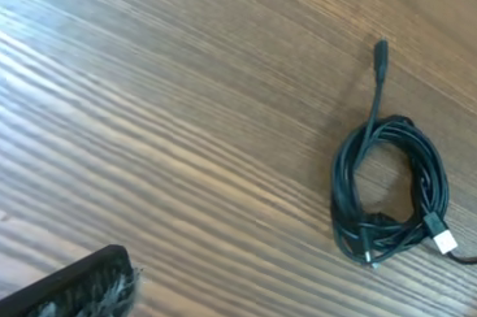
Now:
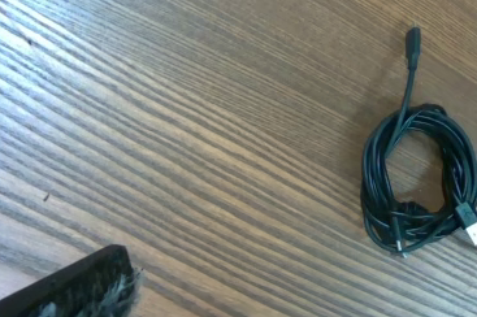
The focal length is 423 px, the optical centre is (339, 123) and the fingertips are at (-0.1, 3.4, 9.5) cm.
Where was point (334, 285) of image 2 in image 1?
[304, 297]
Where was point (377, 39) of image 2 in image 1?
[345, 52]
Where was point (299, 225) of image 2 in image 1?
[268, 238]
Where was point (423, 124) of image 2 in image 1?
[391, 135]
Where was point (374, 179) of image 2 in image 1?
[343, 192]
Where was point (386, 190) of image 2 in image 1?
[355, 202]
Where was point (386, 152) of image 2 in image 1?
[355, 164]
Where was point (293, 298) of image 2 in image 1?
[263, 312]
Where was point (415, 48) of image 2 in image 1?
[383, 61]
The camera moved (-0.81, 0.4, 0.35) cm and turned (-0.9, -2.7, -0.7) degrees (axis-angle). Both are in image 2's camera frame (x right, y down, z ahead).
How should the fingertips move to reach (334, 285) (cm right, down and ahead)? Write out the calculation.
In image 1: (304, 297)
Lens distortion: small, but the parallax is too slight for a reliable depth
Depth by eye ≈ 28.0 cm
Right of the camera = (x − centre x) × depth / focal length = (334 − 339) × 28.0 / 423 = -0.3 cm
Down from the camera = (y − centre y) × depth / focal length = (285 − 123) × 28.0 / 423 = 10.7 cm
Offset = (right, down, depth) − fingertips = (-0.3, 10.7, 28.0) − (-0.1, 3.4, 9.5) = (-0.2, 7.3, 18.5) cm
If I closed now, would that point be between the fingertips? no
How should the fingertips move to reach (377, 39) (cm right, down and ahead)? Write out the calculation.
In image 1: (345, 52)
Lens distortion: small
Without the rotation = (345, 52) rotated by (0.9, 2.7, 0.7) degrees = (366, 45)
Parallax in x = 366 − 377 = -11 px
Pixels from centre = 366 − 339 = 27 px
Depth = (focal length × move right − pixels from centre × move ahead) / parallax = (423 × (-0.81) − 27 × 0.35) / (-11) = (-342.63 − 9.45) / (-11) = -352.08 / (-11) = 32.0 cm
Right of the camera = (x − centre x) × depth / focal length = (377 − 339) × 32.0 / 423 = 2.9 cm
Down from the camera = (y − centre y) × depth / focal length = (39 − 123) × 32.0 / 423 = -6.4 cm
Offset = (right, down, depth) − fingertips = (2.9, -6.4, 32.0) − (-0.1, 3.4, 9.5) = (3.0, -9.8, 22.5) cm
If I closed now, would that point be between the fingertips? no
